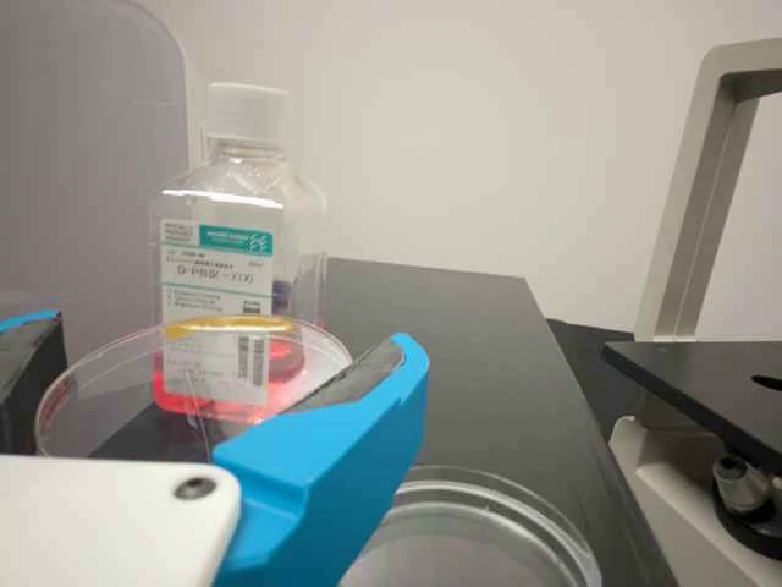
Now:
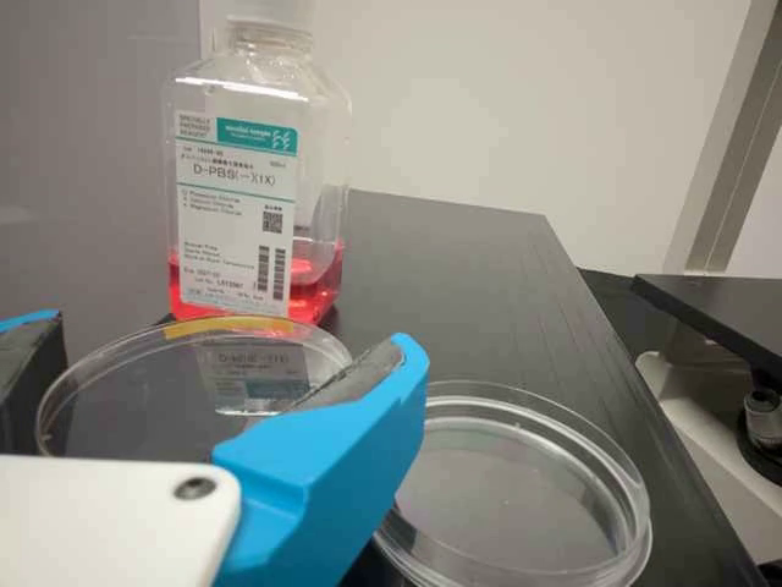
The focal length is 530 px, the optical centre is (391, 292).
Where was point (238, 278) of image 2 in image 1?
[219, 367]
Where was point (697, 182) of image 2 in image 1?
[658, 252]
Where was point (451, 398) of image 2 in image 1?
[422, 483]
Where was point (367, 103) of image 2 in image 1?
[354, 172]
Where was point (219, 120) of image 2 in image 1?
[201, 227]
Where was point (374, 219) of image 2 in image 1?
[358, 290]
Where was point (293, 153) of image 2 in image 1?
[270, 254]
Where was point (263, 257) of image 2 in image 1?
[242, 347]
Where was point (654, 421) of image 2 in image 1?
[619, 497]
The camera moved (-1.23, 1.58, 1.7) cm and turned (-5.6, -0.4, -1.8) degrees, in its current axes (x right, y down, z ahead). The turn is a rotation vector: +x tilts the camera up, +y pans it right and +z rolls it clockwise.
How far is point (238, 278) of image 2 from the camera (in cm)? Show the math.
In image 1: (219, 367)
Lens distortion: small
With the camera's turn undone = (219, 367) rotated by (5.6, 0.4, 1.8) degrees = (223, 309)
Disparity in y = 309 − 278 = 31 px
Pixels from centre = 309 − 292 = 17 px
Depth = (focal length × move down − pixels from centre × move ahead) ÷ disparity = (530 × 1.58 − 17 × 1.7) ÷ 31 = (837.4 − 28.9) ÷ 31 = 808.5 ÷ 31 = 26.1 cm
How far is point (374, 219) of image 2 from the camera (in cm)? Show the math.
In image 1: (358, 290)
Lens distortion: small
With the camera's turn undone = (358, 290) rotated by (5.6, 0.4, 1.8) degrees = (362, 237)
Disparity in y = 237 − 219 = 18 px
Pixels from centre = 237 − 292 = -55 px
Depth = (focal length × move down − pixels from centre × move ahead) ÷ disparity = (530 × 1.58 − (-55) × 1.7) ÷ 18 = (837.4 − (-93.5)) ÷ 18 = 930.9 ÷ 18 = 51.7 cm
